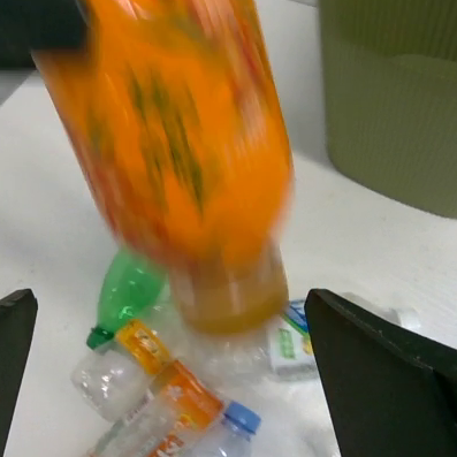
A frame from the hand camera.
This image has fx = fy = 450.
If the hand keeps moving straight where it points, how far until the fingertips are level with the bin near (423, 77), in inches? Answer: The bin near (423, 77) is 8 inches ahead.
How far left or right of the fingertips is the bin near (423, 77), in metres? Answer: It's 0.18 metres to the right.
